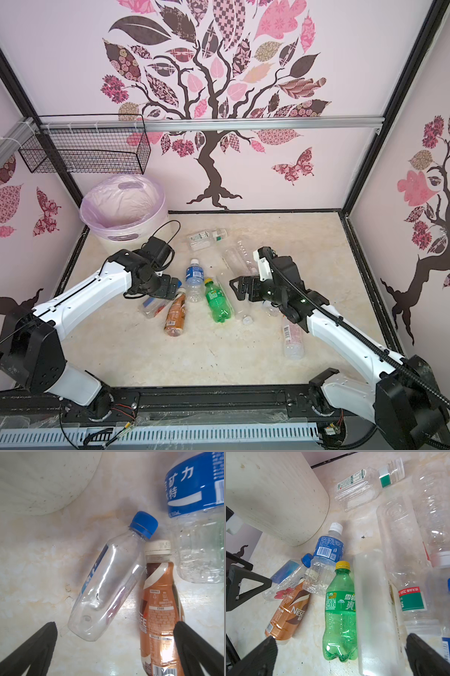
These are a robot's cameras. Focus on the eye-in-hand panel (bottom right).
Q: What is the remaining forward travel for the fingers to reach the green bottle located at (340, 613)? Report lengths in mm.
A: about 101 millimeters
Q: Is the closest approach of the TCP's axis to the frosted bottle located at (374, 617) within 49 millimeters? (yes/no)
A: no
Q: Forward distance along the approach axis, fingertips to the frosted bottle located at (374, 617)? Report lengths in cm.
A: about 7.8 centimeters
